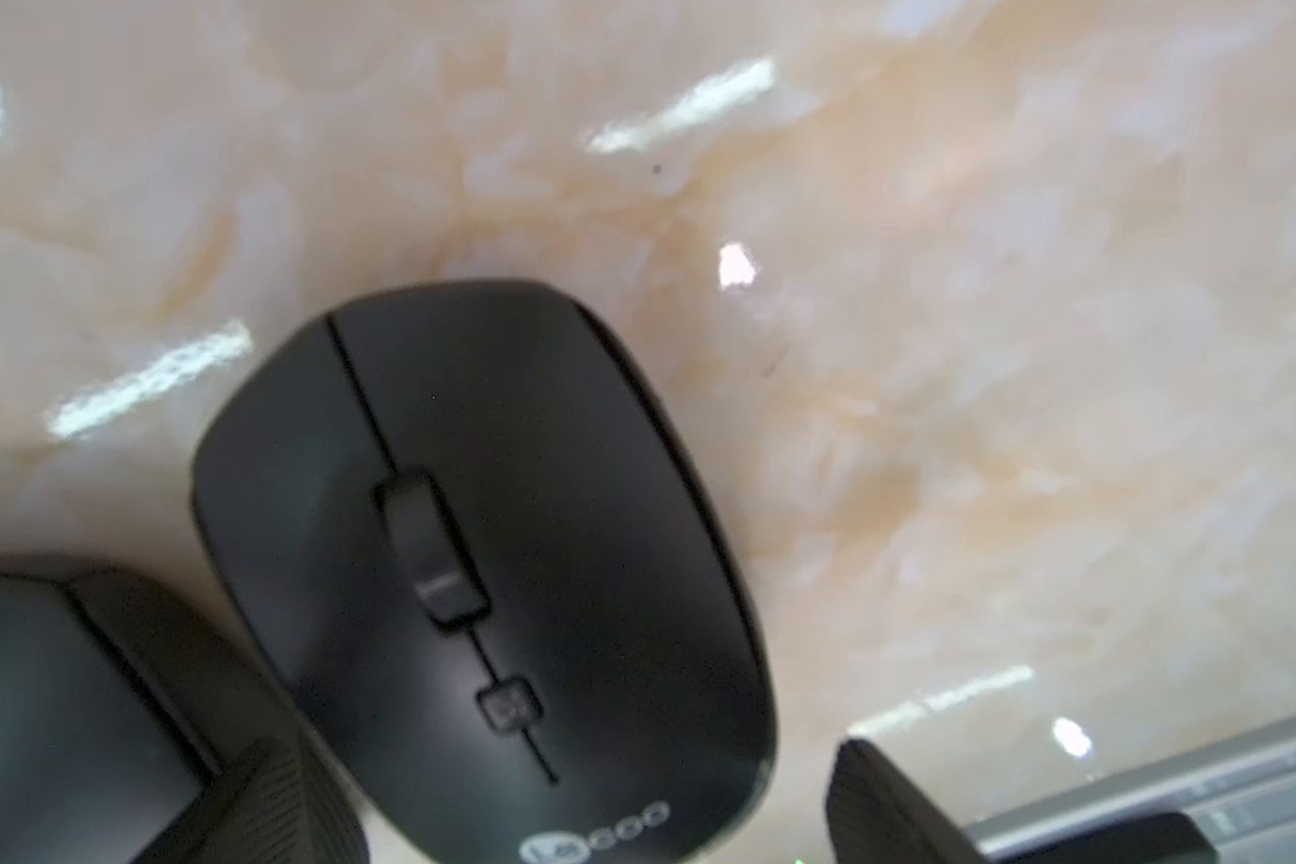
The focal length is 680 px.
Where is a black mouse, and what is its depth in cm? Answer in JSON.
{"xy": [460, 527], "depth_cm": 7.0}
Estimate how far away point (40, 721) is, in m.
0.081
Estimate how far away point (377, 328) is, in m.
0.067
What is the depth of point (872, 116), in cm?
7.7
